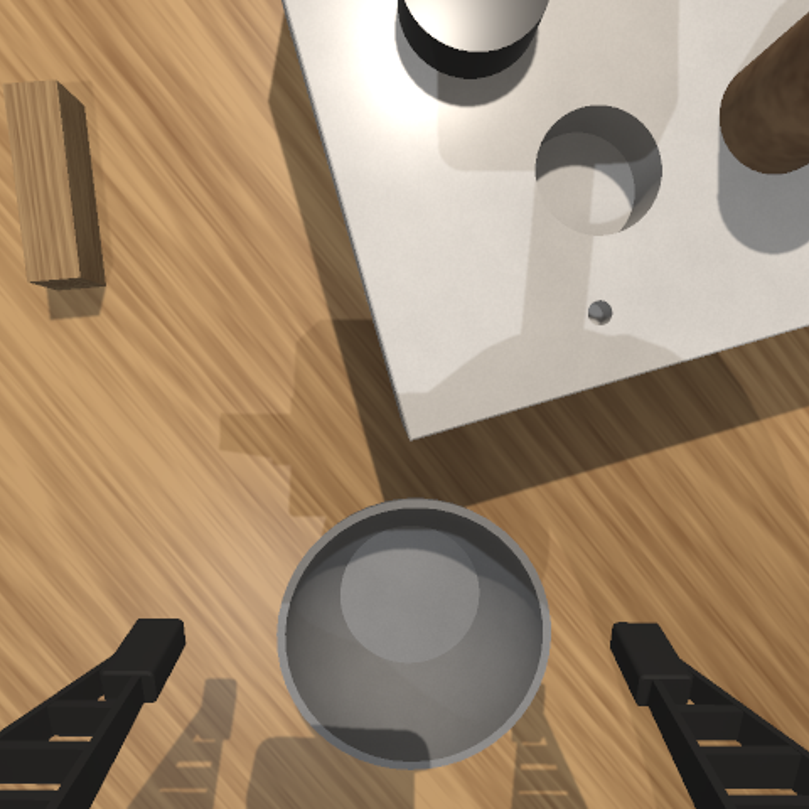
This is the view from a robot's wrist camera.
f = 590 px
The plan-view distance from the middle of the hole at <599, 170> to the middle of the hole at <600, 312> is 3.7 centimeters.
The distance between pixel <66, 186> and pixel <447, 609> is 19.0 centimeters.
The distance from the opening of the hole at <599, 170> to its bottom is 1.7 centimeters.
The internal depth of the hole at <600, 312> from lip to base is 0.7 centimeters.
